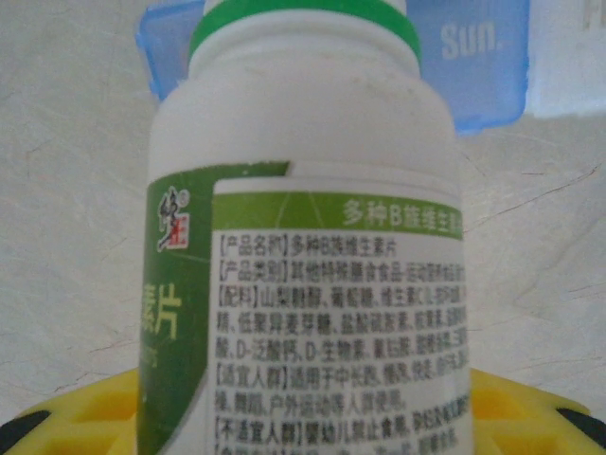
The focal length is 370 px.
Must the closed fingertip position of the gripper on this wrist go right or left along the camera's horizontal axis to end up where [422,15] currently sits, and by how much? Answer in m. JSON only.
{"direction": "right", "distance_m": 0.027}

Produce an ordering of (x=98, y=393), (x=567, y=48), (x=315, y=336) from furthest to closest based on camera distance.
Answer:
(x=567, y=48) → (x=98, y=393) → (x=315, y=336)

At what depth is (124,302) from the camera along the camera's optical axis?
0.157 metres

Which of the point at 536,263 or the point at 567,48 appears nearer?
the point at 567,48

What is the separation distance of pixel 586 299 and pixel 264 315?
16.1cm

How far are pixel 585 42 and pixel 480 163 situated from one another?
0.131 feet

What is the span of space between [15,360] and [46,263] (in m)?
0.071

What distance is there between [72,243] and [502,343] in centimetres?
18.2

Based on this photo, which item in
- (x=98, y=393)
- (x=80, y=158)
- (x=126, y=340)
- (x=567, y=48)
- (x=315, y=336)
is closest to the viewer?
(x=315, y=336)

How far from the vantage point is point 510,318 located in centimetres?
15.2

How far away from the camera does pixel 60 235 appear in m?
0.140

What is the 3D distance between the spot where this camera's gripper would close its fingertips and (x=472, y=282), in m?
0.085

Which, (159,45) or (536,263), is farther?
(536,263)

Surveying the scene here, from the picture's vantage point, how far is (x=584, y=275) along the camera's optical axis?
0.140 m

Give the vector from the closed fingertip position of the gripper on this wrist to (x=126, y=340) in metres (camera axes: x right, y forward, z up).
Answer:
(-0.079, 0.076, -0.016)

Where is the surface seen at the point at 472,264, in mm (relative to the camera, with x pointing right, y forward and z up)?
(66, 139, -14)

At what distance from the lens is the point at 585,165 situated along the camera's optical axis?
0.118m

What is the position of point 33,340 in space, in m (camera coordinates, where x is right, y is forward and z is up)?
(-0.123, 0.172, -0.052)

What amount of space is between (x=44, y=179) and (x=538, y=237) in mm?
175

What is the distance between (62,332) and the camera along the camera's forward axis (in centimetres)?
16.8

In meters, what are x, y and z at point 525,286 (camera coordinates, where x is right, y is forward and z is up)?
(0.089, 0.144, -0.023)

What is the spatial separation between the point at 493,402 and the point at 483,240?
0.252ft

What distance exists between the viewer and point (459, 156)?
4.65 inches

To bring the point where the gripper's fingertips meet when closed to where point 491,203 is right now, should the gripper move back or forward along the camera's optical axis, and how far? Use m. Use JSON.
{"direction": "forward", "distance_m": 0.033}

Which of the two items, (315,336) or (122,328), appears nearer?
(315,336)

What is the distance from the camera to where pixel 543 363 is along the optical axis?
16.6cm

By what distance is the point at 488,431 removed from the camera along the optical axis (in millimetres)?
56
